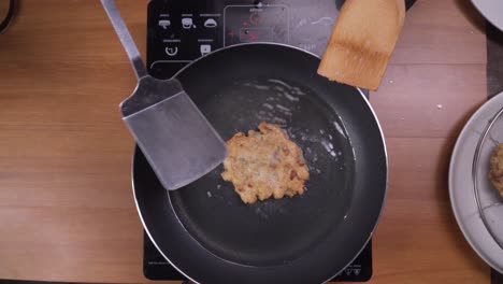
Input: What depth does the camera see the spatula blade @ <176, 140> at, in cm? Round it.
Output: 75
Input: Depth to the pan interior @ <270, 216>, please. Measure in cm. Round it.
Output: 83
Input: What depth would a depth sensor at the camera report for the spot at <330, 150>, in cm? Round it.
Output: 84
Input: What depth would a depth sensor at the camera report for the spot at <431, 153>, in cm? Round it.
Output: 84
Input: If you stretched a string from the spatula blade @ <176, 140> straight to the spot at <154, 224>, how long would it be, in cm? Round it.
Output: 12
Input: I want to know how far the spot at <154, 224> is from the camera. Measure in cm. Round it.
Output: 81
